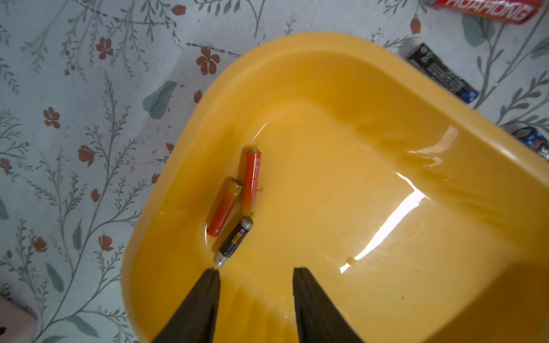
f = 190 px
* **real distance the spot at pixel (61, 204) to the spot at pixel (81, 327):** 0.124 m
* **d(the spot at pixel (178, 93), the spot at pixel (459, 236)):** 0.207 m
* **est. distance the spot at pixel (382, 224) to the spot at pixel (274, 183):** 0.077 m
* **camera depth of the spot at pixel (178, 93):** 0.138 m
